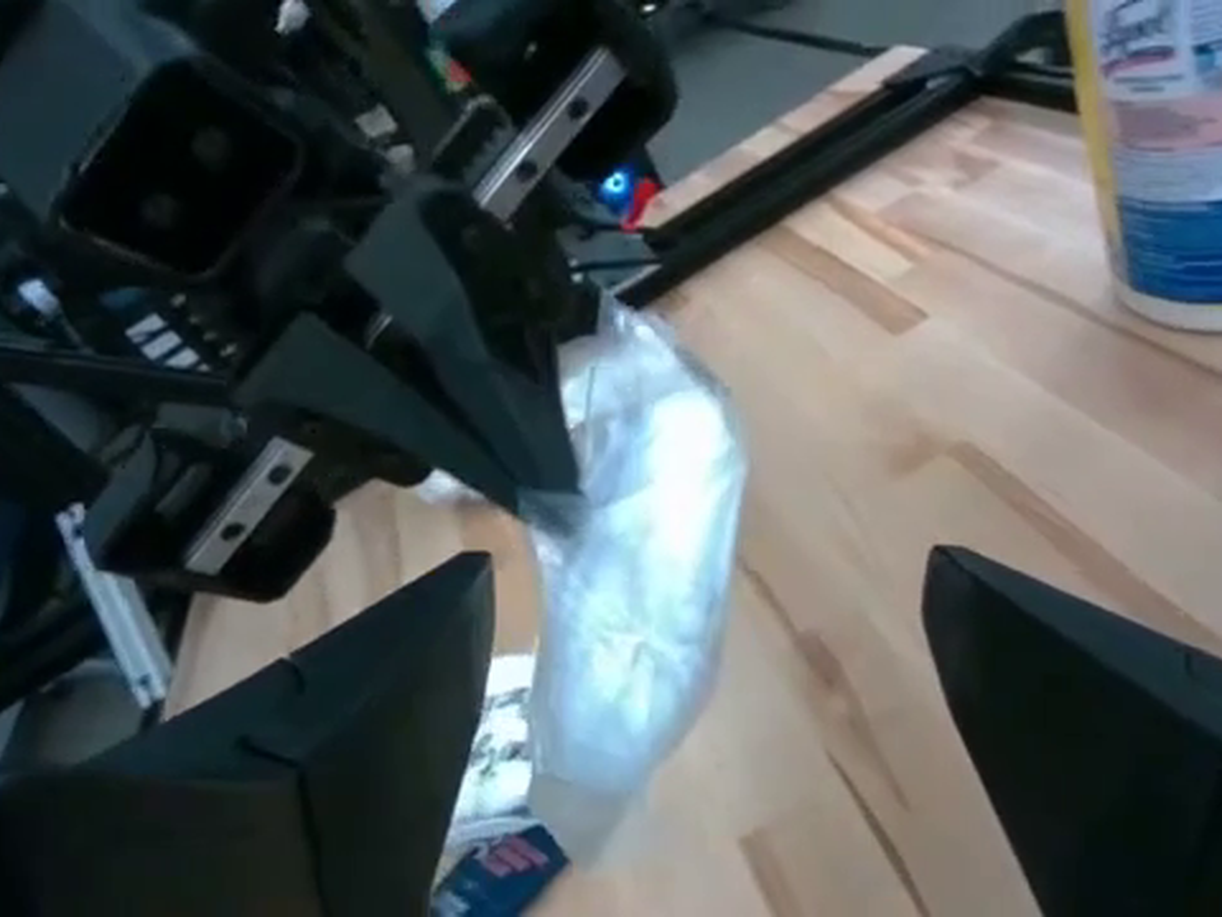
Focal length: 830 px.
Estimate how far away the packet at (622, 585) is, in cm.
14.9
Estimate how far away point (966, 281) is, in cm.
47.6
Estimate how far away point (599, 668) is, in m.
0.137
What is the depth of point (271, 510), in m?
0.228
